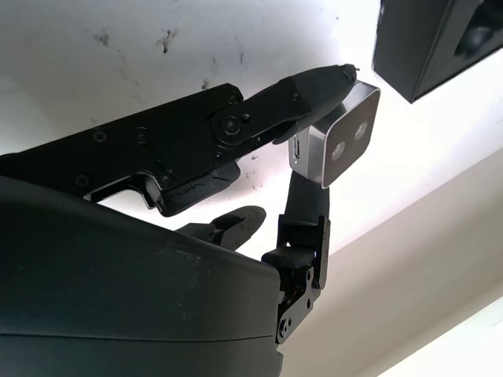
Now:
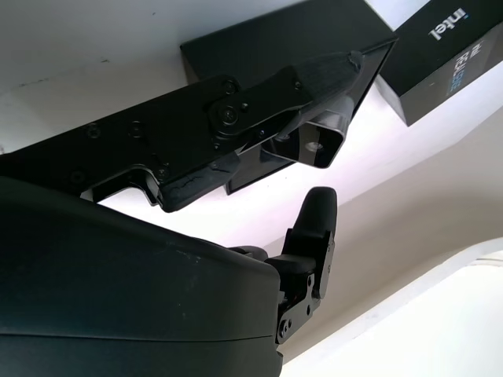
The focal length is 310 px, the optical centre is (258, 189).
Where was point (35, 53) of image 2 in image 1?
out of view
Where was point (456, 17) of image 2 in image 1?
out of view
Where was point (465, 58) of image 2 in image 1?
out of view
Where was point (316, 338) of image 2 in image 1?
[435, 327]
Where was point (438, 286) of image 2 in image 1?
out of view
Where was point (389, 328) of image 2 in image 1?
out of view
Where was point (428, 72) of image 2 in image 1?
out of view
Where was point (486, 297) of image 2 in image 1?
out of view
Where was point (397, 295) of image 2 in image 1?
out of view
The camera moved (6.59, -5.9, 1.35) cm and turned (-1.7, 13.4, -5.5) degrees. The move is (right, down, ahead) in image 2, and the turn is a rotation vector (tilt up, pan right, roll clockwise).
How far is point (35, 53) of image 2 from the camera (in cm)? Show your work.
Same point in image 1: out of view, so can't triangulate
Estimated depth ≈ 10.7 cm
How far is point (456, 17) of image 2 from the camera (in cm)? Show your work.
Same point in image 1: out of view, so can't triangulate
Estimated depth ≈ 19.5 cm
